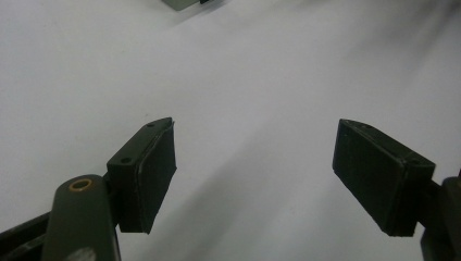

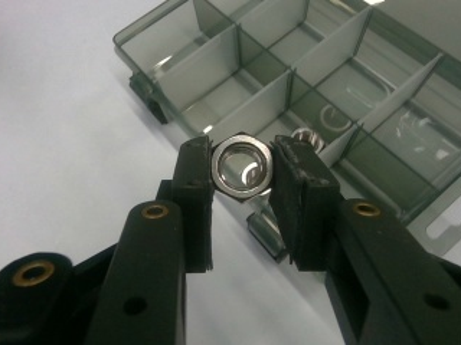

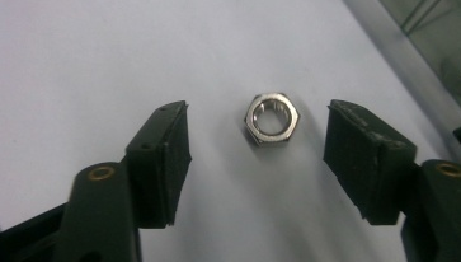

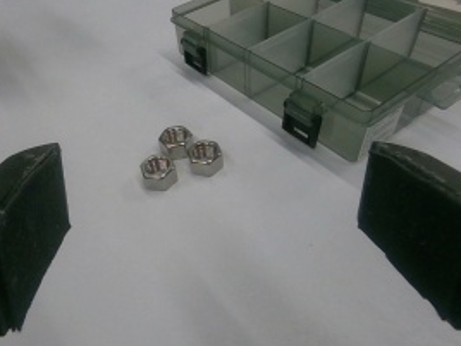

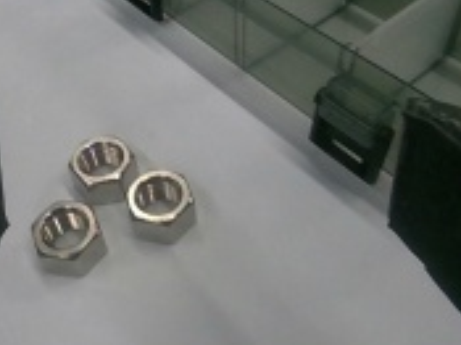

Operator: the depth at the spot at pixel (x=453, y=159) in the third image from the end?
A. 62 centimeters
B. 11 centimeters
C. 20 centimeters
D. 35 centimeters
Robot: B
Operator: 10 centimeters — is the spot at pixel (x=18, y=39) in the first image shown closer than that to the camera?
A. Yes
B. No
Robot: B
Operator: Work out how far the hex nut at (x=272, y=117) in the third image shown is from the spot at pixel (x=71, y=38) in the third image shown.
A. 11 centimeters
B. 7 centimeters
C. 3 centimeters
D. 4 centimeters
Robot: A
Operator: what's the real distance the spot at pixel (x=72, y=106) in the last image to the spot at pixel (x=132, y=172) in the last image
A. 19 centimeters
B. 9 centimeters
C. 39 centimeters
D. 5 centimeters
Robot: D
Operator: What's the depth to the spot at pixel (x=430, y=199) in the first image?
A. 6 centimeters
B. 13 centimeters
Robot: A
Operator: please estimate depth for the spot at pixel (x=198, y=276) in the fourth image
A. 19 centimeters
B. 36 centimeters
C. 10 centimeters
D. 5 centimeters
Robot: A
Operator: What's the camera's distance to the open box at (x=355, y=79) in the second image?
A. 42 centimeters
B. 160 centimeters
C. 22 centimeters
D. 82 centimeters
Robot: C
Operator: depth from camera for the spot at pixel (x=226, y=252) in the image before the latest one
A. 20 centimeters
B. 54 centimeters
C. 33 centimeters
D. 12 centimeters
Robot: A
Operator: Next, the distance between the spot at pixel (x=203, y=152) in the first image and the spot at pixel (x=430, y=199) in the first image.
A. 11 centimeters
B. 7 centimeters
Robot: A
